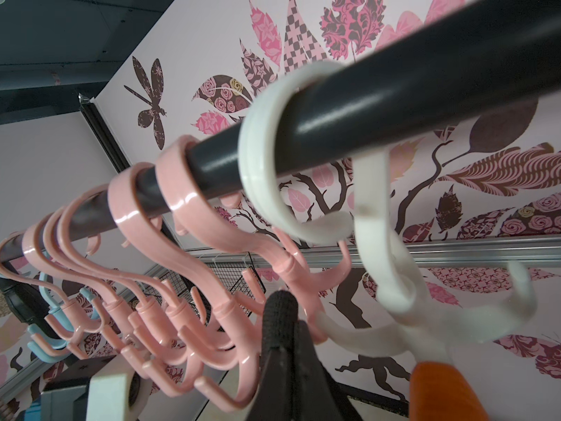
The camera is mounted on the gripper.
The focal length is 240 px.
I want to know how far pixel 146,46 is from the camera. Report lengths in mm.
Roughly 517 mm
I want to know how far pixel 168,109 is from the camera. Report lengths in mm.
Roughly 574 mm
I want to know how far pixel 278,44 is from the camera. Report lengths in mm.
Roughly 374 mm
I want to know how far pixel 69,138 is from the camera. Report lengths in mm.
Roughly 689 mm
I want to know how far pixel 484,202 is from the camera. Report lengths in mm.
Roughly 344 mm
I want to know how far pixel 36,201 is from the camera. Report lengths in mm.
Roughly 627 mm
